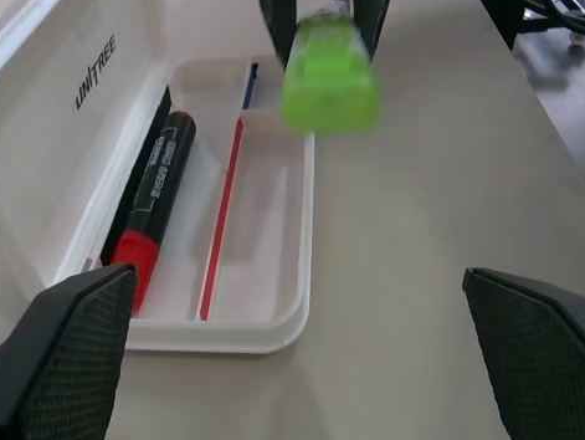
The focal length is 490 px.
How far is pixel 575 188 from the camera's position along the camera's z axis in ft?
0.789

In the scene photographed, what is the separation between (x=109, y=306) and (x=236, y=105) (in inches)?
9.35

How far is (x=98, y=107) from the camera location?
224 millimetres

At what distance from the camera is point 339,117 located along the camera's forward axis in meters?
0.165

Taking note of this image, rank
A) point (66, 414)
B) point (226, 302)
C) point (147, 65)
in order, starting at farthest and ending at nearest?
point (147, 65) > point (226, 302) > point (66, 414)

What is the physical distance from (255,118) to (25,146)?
0.468ft

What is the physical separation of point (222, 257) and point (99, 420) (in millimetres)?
146

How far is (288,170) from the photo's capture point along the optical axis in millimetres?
260

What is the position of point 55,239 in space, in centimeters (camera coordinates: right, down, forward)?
(-9.6, 0.8, 19.3)

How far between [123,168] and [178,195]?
1.22 inches

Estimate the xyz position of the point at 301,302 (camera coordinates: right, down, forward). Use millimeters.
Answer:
(3, 33, 192)

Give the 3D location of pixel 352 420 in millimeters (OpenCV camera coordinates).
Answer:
(20, 69, 165)

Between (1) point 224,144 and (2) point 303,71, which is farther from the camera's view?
(1) point 224,144

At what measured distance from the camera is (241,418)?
0.552 ft

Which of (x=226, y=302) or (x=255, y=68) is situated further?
(x=255, y=68)

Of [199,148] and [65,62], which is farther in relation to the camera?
[199,148]

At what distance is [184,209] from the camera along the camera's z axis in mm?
248

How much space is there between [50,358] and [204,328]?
12.3cm

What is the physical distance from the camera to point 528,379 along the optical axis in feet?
0.259

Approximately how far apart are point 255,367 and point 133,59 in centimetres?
17.3

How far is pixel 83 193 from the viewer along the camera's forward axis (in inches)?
8.44

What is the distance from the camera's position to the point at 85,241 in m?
0.209

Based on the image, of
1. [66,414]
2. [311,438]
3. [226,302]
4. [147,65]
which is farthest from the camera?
[147,65]
